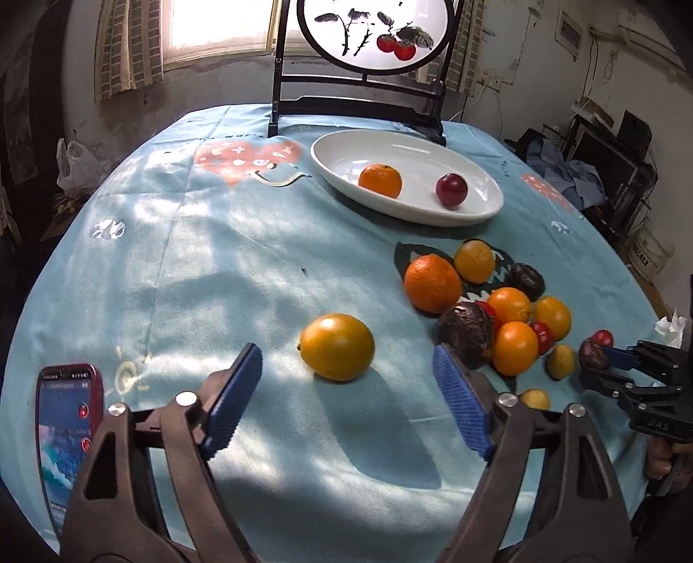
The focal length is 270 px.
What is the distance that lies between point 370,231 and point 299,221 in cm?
6.6

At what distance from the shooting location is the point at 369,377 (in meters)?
0.153

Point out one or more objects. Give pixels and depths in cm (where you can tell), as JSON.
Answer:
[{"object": "dark red fruit", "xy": [451, 191], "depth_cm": 28.0}, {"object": "white oval plate", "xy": [485, 208]}, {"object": "yellow-orange fruit", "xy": [337, 347], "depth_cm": 13.4}, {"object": "framed round screen", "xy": [360, 104], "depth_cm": 46.7}, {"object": "phone", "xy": [65, 425]}, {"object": "light blue cloth", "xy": [195, 269], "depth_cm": 18.6}]

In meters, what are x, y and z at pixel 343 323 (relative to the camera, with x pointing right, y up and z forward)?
(-0.002, -0.026, 0.141)

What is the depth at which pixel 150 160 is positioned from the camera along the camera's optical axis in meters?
0.279

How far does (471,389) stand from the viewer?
77mm

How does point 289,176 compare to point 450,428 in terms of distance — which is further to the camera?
point 289,176

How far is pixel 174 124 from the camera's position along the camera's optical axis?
43.6 centimetres

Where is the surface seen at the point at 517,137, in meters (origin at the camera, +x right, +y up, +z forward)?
(0.988, 0.794, 1.157)

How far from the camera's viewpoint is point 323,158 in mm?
312

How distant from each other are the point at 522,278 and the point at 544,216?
20.8 cm

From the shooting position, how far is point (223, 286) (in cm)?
18.2

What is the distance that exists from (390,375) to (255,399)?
8.2 centimetres

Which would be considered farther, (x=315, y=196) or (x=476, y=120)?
(x=476, y=120)

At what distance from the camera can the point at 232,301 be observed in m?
0.175

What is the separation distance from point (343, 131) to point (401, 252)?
0.247 meters

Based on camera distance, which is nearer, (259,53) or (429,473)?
(429,473)

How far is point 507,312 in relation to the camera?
17.2 cm
